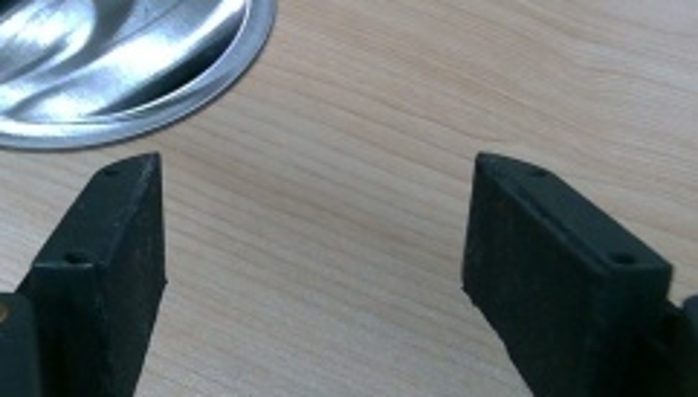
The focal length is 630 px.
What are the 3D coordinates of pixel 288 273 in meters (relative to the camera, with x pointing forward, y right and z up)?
(0.177, -0.017, -0.021)

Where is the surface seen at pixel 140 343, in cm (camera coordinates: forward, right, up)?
(8.7, -3.0, -2.1)

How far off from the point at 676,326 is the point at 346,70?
163mm

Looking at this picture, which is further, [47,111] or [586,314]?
[47,111]

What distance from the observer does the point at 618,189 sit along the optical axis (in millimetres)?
210

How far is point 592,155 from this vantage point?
21.6cm

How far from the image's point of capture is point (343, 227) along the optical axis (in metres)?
0.187

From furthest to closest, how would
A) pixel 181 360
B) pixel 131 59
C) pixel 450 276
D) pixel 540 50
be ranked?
1. pixel 540 50
2. pixel 131 59
3. pixel 450 276
4. pixel 181 360

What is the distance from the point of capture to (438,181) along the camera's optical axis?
202 mm

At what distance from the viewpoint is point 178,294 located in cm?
16.8

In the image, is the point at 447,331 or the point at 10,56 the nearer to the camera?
the point at 447,331

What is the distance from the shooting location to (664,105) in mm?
234

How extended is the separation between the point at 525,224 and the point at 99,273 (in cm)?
5.5

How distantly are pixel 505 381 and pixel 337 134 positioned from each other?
8.7 cm

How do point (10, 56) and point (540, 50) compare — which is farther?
point (540, 50)

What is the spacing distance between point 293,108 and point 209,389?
95 millimetres

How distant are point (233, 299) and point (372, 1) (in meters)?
0.134

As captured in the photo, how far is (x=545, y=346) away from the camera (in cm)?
8.6

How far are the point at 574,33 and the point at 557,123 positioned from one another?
4.9 cm

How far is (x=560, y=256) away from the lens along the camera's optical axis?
0.267 ft

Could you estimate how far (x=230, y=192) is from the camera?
188 millimetres

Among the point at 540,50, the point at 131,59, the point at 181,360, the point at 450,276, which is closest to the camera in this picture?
the point at 181,360

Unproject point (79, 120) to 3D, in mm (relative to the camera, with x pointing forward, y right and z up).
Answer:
(190, -86, 25)
